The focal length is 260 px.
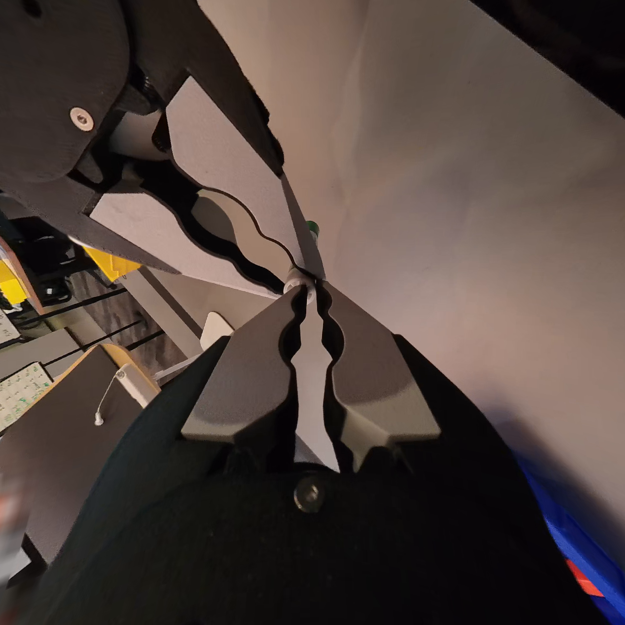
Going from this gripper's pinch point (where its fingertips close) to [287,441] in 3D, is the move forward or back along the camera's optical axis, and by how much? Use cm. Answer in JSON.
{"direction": "forward", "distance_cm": 27.9}

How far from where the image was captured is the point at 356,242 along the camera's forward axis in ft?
0.892

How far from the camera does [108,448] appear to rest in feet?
1.349

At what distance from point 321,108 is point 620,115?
0.198 meters

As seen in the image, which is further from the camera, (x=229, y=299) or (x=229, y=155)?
(x=229, y=299)

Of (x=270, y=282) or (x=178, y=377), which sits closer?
(x=178, y=377)

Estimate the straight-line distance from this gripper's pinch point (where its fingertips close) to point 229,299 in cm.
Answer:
33.9

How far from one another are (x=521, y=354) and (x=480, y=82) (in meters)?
0.209

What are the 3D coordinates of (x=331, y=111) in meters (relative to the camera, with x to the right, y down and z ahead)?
(0.017, -0.175, 0.228)

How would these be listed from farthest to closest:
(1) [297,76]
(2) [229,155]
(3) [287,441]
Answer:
(3) [287,441], (1) [297,76], (2) [229,155]

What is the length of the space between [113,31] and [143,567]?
0.124 m

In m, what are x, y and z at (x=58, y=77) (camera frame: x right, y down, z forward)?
(-0.074, -0.068, 0.076)

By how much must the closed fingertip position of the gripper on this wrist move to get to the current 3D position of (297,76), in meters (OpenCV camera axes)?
(-0.013, -0.193, 0.080)

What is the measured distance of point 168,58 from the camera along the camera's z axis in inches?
3.15

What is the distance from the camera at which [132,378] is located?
39.9 cm

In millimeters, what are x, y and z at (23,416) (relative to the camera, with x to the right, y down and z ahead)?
(-468, 168, 425)

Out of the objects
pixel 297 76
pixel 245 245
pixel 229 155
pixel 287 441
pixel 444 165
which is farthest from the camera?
pixel 287 441

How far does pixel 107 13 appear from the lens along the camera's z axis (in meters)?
0.070

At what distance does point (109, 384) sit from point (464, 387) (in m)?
0.485

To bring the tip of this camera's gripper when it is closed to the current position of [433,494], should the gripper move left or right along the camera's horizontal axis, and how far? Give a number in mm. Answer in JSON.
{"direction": "right", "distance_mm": 22}

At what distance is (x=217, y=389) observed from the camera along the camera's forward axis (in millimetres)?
75

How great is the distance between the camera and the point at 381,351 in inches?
3.46

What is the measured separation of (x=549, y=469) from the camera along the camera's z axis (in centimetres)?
26.4

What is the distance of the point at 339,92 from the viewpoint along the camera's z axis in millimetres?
218

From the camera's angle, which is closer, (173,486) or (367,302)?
(173,486)

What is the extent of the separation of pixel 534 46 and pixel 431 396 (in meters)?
0.228

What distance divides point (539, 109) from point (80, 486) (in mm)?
695
